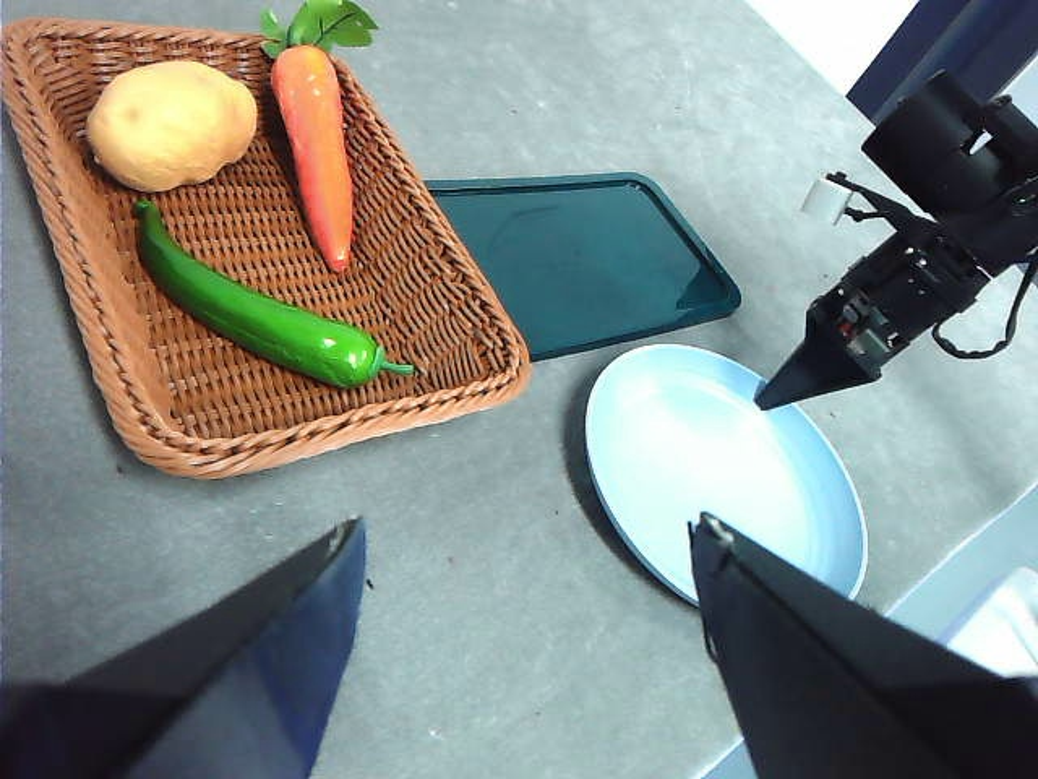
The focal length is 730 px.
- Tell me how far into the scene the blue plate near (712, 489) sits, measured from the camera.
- 47.3 cm
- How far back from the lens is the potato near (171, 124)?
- 38.5 cm
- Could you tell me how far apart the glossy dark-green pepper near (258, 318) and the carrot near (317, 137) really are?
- 13.6 cm
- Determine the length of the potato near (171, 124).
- 9.0 cm
